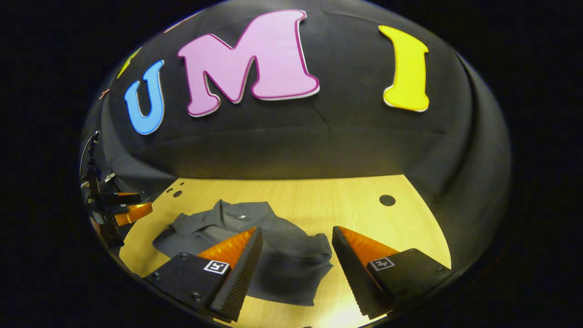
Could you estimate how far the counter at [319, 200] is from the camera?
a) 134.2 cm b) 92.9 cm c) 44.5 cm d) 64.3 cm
c

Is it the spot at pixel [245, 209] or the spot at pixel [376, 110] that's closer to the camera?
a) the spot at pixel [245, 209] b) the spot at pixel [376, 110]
b

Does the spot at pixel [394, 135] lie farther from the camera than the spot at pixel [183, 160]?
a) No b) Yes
a

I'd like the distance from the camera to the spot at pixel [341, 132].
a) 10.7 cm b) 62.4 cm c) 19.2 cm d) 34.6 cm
d

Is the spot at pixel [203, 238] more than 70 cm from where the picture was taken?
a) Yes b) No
b

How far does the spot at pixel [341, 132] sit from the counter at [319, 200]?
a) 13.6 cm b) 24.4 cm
b

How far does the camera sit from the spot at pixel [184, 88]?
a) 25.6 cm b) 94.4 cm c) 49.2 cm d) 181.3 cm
a

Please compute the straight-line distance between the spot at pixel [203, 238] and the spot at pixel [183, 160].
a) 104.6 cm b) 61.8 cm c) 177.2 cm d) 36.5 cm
d

